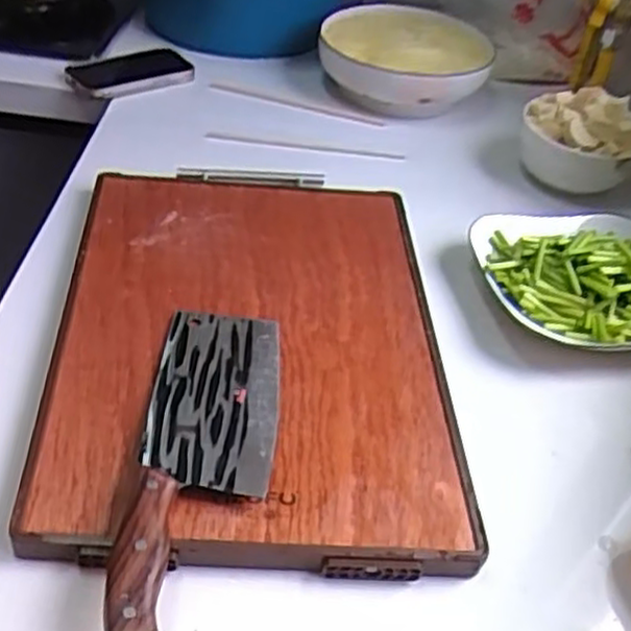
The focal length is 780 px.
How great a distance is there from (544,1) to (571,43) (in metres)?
0.060

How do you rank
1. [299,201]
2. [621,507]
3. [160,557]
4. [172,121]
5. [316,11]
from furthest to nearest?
[316,11]
[172,121]
[299,201]
[621,507]
[160,557]

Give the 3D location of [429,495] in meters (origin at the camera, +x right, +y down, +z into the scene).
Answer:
(0.075, 0.121, 0.517)

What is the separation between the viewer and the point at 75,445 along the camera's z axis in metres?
0.504

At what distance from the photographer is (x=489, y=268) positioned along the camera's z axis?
0.708 m

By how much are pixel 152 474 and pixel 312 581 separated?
121 millimetres

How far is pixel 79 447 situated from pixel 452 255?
1.369 ft

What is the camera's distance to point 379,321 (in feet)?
2.118

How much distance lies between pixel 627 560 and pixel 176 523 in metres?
0.298

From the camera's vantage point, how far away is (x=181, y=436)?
51.4 cm

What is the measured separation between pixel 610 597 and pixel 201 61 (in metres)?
0.790

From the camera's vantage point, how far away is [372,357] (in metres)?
0.613

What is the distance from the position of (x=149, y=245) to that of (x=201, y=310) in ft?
0.328

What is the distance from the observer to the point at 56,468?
48.7cm

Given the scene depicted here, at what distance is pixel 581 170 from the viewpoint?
2.786 feet

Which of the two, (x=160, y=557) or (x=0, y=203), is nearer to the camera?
(x=160, y=557)

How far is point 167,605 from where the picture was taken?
45.2 cm

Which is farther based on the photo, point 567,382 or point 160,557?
point 567,382

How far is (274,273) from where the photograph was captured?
2.235 ft

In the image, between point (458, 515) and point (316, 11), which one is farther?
point (316, 11)

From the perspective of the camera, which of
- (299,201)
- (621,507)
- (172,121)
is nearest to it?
(621,507)

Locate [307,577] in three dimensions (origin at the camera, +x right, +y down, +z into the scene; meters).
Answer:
(-0.005, 0.165, 0.477)

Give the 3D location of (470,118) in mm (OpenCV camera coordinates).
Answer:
(184, -233, 984)
